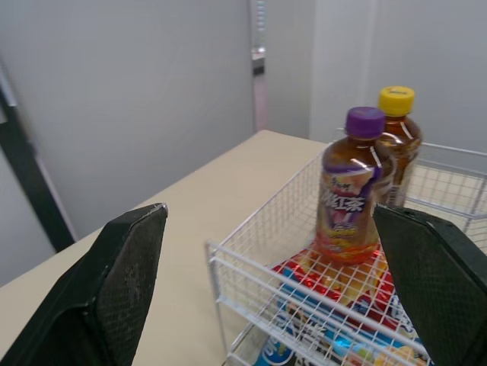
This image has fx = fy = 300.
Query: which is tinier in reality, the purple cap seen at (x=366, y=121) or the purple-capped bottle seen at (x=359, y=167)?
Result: The purple cap
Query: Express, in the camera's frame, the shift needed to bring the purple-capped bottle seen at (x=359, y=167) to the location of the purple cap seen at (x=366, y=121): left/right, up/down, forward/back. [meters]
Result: Right: 0.000 m; up: 0.033 m; back: 0.013 m
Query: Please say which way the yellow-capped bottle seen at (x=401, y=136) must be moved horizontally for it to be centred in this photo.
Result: Left
